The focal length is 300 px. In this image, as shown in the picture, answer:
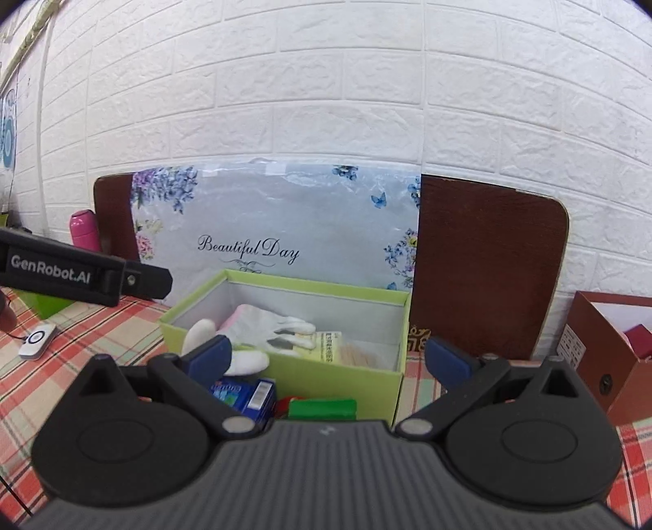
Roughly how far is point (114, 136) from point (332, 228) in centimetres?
48.7

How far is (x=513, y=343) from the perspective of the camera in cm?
37.1

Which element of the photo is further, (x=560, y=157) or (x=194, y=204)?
(x=194, y=204)

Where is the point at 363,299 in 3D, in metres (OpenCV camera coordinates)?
(0.049, 0.048, 0.400)

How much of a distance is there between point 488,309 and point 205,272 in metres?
0.432

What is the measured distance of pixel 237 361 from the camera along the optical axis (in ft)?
0.878

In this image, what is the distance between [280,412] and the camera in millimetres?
269

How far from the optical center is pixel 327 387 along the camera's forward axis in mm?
267

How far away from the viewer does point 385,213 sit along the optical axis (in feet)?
1.190

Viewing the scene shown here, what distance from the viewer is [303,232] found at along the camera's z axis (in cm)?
39.8

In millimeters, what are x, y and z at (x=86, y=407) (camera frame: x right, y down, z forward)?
(-56, 34, 48)

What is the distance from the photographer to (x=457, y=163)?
0.341m

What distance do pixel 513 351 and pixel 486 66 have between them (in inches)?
15.60

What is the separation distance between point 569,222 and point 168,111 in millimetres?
630

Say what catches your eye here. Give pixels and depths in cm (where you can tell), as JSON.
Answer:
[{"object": "dark red box", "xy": [611, 351]}, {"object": "yellow-green packet", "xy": [330, 341], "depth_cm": 39.7}, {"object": "pink bottle", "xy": [84, 228], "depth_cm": 45.9}, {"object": "light green open box", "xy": [359, 383], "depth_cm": 25.7}, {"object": "pink cuff", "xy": [233, 318], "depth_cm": 40.6}]

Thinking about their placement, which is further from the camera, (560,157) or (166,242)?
(166,242)

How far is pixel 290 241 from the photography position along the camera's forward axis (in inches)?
16.03

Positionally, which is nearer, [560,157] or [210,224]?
[560,157]
